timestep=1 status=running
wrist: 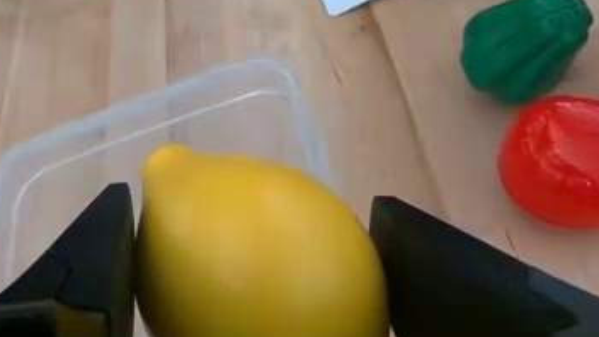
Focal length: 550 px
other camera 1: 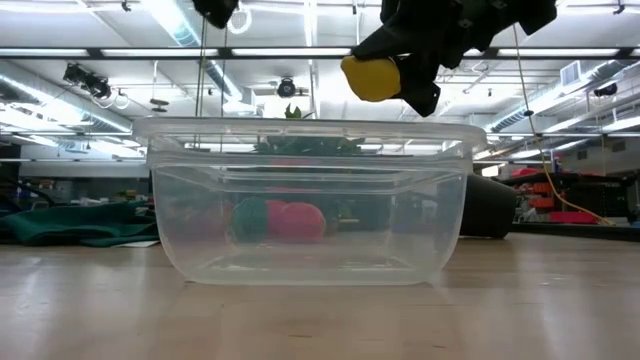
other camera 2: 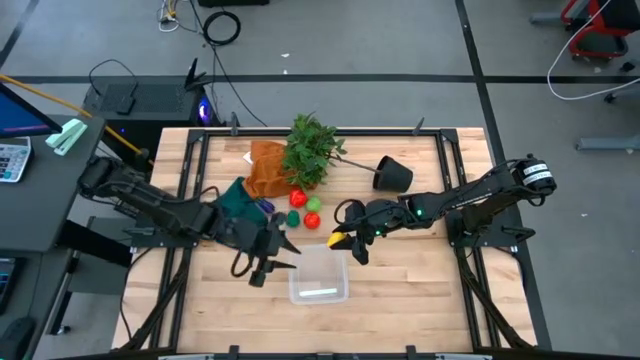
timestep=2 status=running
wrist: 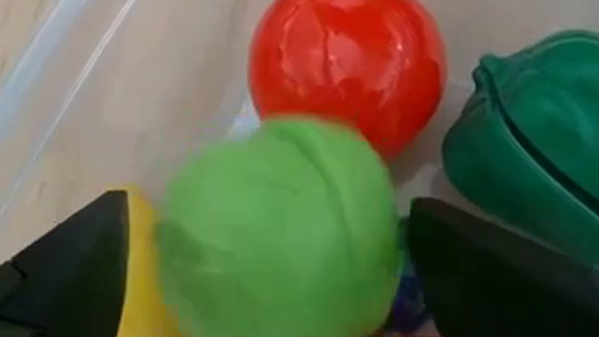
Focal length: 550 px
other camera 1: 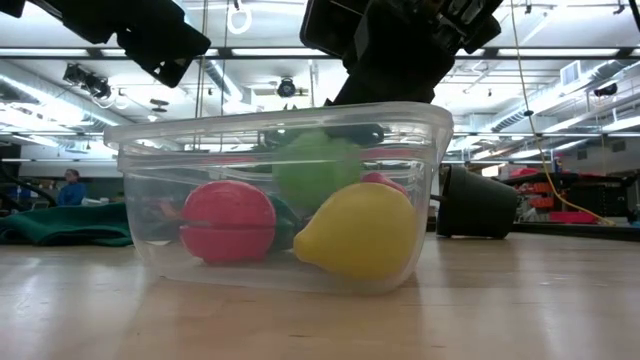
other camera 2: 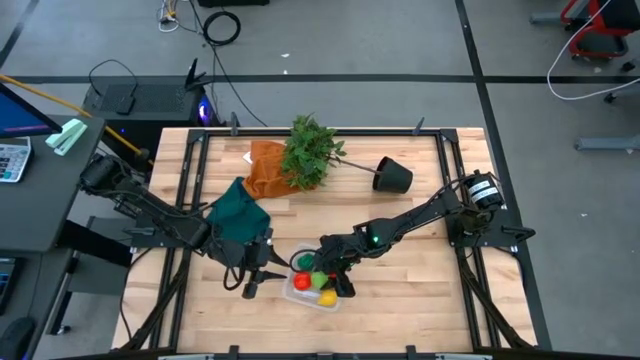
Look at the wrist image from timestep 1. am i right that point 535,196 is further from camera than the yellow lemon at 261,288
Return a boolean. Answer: True
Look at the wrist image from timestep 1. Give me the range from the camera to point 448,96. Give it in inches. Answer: The estimated depth of point 448,96 from the camera is 11.7 in.
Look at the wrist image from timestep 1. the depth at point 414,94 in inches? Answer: Along the camera's viewing axis, point 414,94 is 11.9 in out.
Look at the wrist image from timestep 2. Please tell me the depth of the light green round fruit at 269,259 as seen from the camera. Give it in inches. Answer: The light green round fruit at 269,259 sits 4.0 in from the camera.
